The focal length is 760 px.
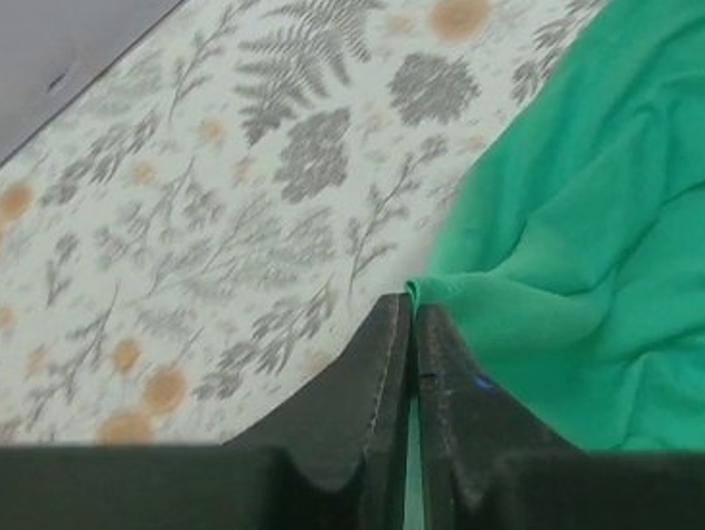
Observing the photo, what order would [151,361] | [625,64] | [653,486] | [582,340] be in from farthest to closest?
[151,361], [625,64], [582,340], [653,486]

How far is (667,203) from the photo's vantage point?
16.30 inches

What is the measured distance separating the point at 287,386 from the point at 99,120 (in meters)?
0.263

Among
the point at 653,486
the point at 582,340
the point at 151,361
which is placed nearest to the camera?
the point at 653,486

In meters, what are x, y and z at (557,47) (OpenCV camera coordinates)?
(0.136, -0.144, 0.485)

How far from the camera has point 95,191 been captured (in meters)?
0.561

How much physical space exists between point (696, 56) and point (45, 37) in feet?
1.508

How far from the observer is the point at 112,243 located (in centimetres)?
54.2

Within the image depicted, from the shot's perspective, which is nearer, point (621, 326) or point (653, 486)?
point (653, 486)

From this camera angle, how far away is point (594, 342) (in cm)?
39.6

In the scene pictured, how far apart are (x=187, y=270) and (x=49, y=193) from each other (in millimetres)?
139

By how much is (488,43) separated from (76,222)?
1.044 feet

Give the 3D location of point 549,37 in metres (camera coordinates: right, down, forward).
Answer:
(0.133, -0.152, 0.490)

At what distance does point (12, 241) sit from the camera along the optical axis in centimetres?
56.9

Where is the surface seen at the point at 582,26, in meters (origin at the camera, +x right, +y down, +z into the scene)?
(0.154, -0.159, 0.485)

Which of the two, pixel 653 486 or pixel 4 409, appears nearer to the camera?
pixel 653 486

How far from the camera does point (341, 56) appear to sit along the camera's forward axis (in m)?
0.535

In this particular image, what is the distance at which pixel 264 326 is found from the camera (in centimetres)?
48.7

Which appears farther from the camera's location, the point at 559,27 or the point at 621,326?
the point at 559,27

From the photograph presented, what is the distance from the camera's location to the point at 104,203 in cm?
55.6

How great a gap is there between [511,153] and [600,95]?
72 millimetres

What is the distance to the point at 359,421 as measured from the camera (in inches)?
3.44

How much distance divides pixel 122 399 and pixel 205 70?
24.3 centimetres
